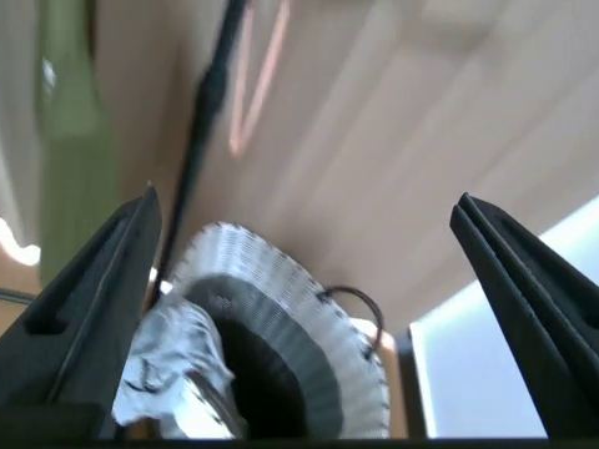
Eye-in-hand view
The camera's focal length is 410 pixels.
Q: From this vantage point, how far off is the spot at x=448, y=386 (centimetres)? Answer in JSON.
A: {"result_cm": 109.8}
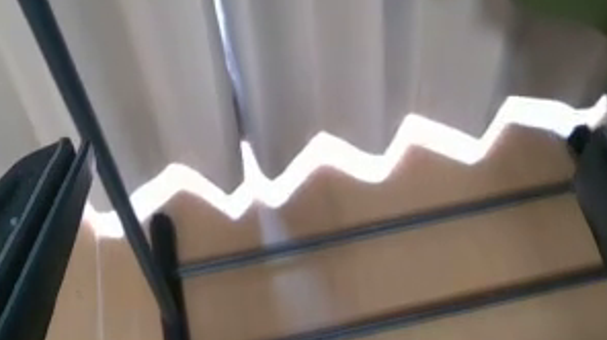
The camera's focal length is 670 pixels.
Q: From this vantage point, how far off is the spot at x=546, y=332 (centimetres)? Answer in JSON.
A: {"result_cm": 100.4}
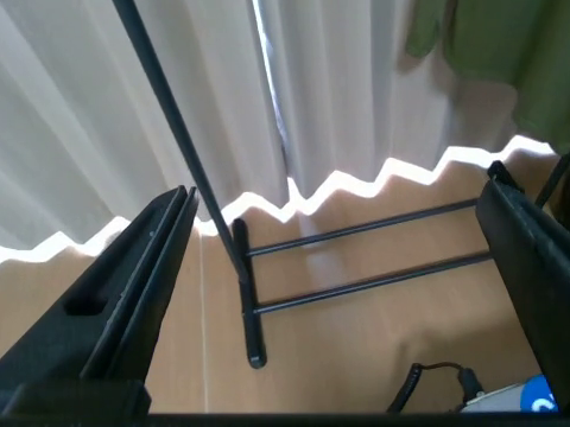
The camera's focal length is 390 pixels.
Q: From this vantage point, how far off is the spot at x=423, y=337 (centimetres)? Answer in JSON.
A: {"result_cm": 84.7}
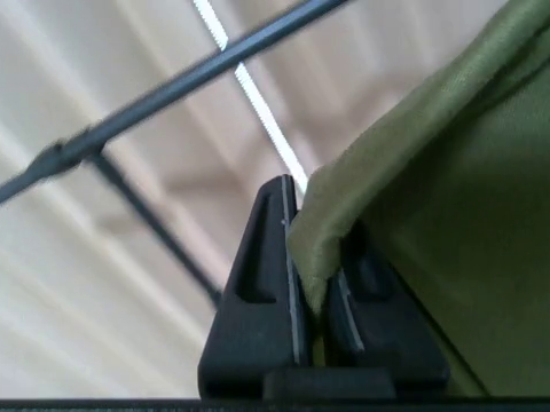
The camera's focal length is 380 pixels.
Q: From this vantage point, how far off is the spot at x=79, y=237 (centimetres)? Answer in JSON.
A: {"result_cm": 75.9}
